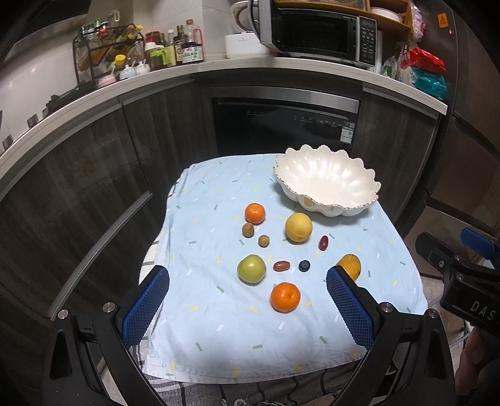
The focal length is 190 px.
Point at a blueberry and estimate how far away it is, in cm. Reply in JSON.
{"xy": [304, 265], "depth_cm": 32.6}
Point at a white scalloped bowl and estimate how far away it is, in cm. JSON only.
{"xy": [330, 184], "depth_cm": 50.3}
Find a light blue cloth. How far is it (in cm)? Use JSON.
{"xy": [216, 329], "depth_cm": 25.7}
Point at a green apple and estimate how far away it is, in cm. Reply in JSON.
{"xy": [252, 267], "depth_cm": 29.5}
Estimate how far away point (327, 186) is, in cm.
49.4
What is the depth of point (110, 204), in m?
0.469
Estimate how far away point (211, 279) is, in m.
0.322
